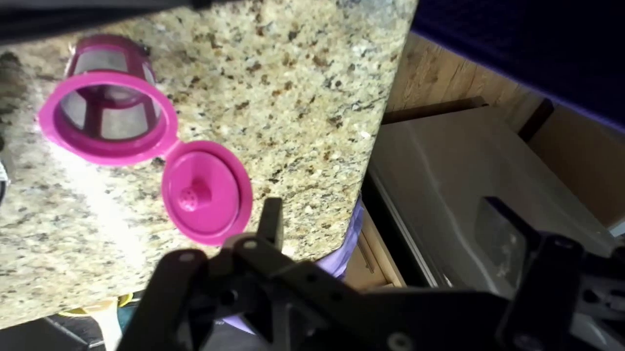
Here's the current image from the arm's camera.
- From the camera, how far is the point at 113,219, in centimetres?
- 27.8 centimetres
- Along the viewing direction, how far away is the counter @ 302,121, in centimetres?
- 26.2 centimetres
- More than 20 centimetres between the camera and the point at 348,142? (Y/N)
- Y
- Relative to the camera, is the point at 15,126 nearer than the point at 307,248? (Y/N)
- Y
- The point at 473,129 is how far from the camera, in centimetres?
- 177.1 centimetres
- Which of the point at 547,127 or the point at 114,234 is the shorter distance from the camera?
- The point at 114,234
